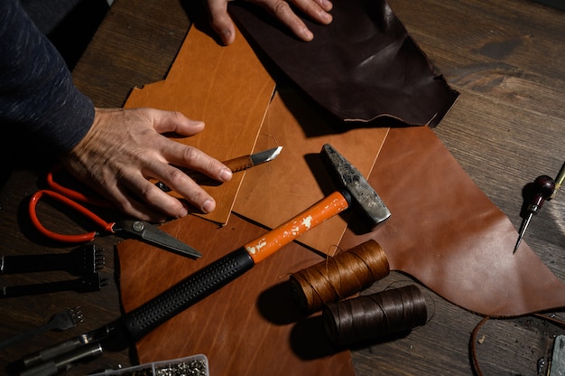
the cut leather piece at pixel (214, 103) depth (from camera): 84.7cm
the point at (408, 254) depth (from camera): 80.3cm
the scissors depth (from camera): 78.8cm
